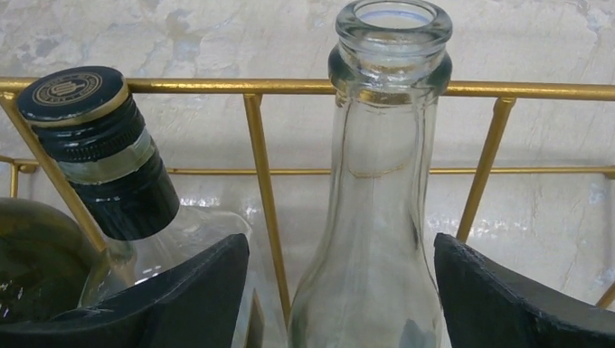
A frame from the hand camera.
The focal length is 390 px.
Question: For this image, determine the depth of the spot at pixel (423, 32). Report lengths in centimetres. Digits only.
Answer: 9.5

Question: For this image, determine the depth of the spot at pixel (556, 202). Report lengths in centimetres. Digits only.
Answer: 30.9

Question: For this image, determine the depth of the spot at pixel (513, 321). Report lengths in centimetres. Digits only.
Answer: 7.9

